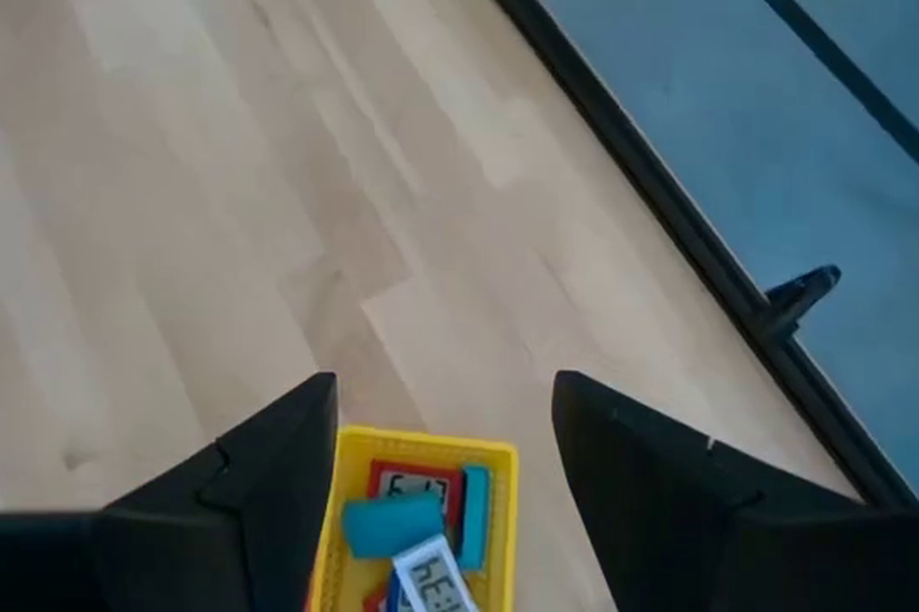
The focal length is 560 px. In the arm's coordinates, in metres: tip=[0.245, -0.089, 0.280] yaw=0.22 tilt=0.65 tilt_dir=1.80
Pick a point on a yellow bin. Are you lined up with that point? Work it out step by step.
Yellow bin: pixel (419, 447)
Going straight down, the gripper lands at: (418, 446)
Error right in the picture ≈ 0.001 m
Error up in the picture ≈ -0.001 m
Picture right, in the arm's axes = (cos(yaw), sin(yaw)) = (cos(0.22), sin(0.22)) = (0.976, 0.218)
Picture up, in the arm's axes = (-sin(yaw), cos(yaw)) = (-0.218, 0.976)
Move = error right × picture right + error up × picture up = 0.001 × (0.976, 0.218) + (-0.001) × (-0.218, 0.976) = (0.001, -0.001) m
New position = tip + move = (0.245, -0.089) + (0.001, -0.001) = (0.246, -0.090) m
Length of the move = √(0.001² + (-0.001)²) = 0.001 m
Lined up (within 0.02 m)? 0.001 < 0.02, so yes
